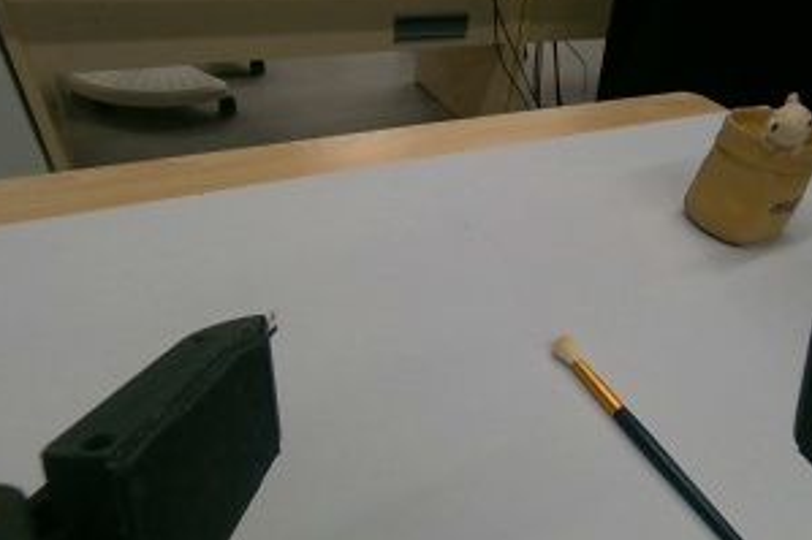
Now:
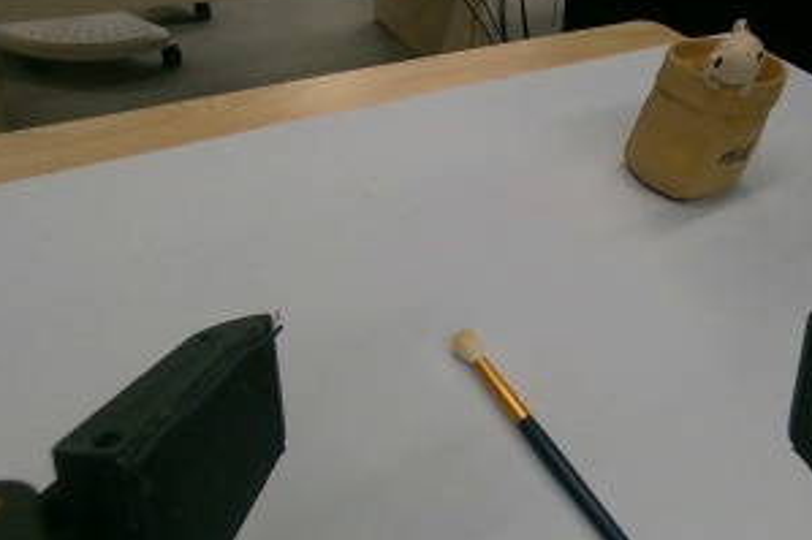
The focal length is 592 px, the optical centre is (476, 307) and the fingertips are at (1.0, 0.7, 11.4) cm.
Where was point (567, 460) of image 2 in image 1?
[661, 446]
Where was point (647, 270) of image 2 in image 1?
[711, 299]
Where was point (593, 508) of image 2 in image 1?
[685, 485]
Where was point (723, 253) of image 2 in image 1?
[776, 289]
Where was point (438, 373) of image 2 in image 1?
[541, 371]
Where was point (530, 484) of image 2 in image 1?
[628, 463]
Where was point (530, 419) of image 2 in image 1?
[625, 410]
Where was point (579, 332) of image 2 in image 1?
[657, 345]
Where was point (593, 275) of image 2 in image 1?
[664, 300]
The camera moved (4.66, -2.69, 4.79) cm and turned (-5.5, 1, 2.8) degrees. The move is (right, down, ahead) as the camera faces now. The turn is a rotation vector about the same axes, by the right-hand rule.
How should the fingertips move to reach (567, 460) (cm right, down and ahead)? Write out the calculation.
Same point in image 1: (661, 446)
Lens distortion: small
Corrected for the turn = (661, 446) rotated by (5.5, -1, -2.8) degrees = (652, 378)
Shift in x = 652 - 567 = 85 px
Pixels from centre = 652 - 476 = 176 px
Depth = (focal length * move right - pixels from centre * move ahead) / shift = (592 * 4.66 - 176 * 4.79) / 85 = (2758.72 - 843.04) / 85 = 1915.68 / 85 = 22.5 cm
Right of the camera = (x - centre x) * depth / focal length = (567 - 476) * 22.5 / 592 = 3.5 cm
Down from the camera = (y - centre y) * depth / focal length = (460 - 307) * 22.5 / 592 = 5.8 cm
Offset = (right, down, depth) - fingertips = (3.5, 5.8, 22.5) - (1.0, 0.7, 11.4) = (2.5, 5.1, 11.1) cm
Between the fingers? no
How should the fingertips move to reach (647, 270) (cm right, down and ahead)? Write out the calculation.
Same point in image 1: (711, 299)
Lens distortion: small
Corrected for the turn = (711, 299) rotated by (5.5, -1, -2.8) degrees = (699, 231)
Shift in x = 699 - 647 = 52 px
Pixels from centre = 699 - 476 = 223 px
Depth = (focal length * move right - pixels from centre * move ahead) / shift = (592 * 4.66 - 223 * 4.79) / 52 = (2758.72 - 1068.17) / 52 = 1690.55 / 52 = 32.5 cm
Right of the camera = (x - centre x) * depth / focal length = (647 - 476) * 32.5 / 592 = 9.4 cm
Down from the camera = (y - centre y) * depth / focal length = (270 - 307) * 32.5 / 592 = -2.0 cm
Offset = (right, down, depth) - fingertips = (9.4, -2.0, 32.5) - (1.0, 0.7, 11.4) = (8.4, -2.7, 21.1) cm
Between the fingers? no
